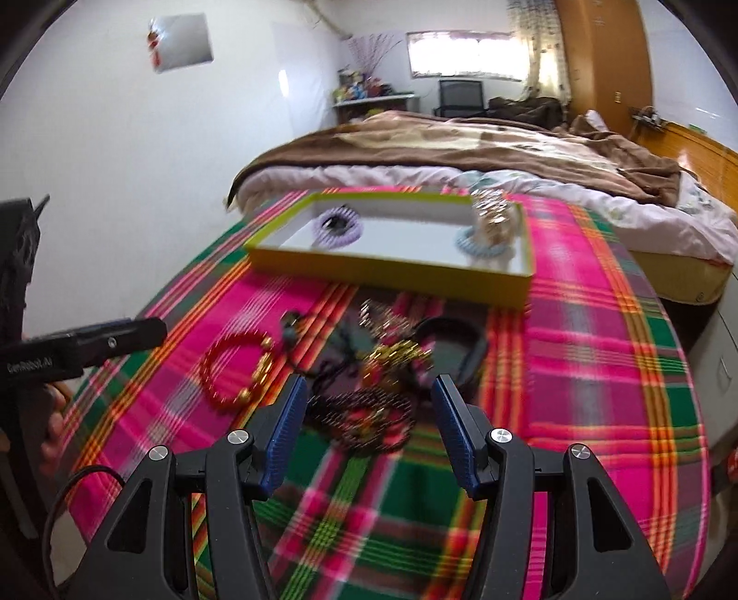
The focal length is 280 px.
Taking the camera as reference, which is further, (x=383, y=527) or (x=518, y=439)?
(x=383, y=527)

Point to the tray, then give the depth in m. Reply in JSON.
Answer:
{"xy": [392, 273], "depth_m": 0.225}

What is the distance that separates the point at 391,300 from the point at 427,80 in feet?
9.66

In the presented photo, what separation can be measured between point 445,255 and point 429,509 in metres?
0.22

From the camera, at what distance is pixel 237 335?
0.710 feet

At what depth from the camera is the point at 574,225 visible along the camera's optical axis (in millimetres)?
291

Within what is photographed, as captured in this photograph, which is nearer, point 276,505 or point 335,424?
point 276,505

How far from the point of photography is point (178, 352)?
21.9 centimetres

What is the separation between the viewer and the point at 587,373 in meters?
0.15

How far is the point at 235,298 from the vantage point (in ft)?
0.87

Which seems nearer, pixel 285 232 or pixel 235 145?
pixel 285 232

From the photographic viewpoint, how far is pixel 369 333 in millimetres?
207

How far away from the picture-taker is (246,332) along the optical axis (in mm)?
222

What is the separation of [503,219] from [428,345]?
0.429 ft

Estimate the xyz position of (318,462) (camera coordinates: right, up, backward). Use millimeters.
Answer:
(-27, -84, -139)

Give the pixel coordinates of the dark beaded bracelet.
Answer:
(364,417)

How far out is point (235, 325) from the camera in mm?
236

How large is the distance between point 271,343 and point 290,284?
0.267ft

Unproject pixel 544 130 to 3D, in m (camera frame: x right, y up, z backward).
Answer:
(1.226, 1.235, -1.378)
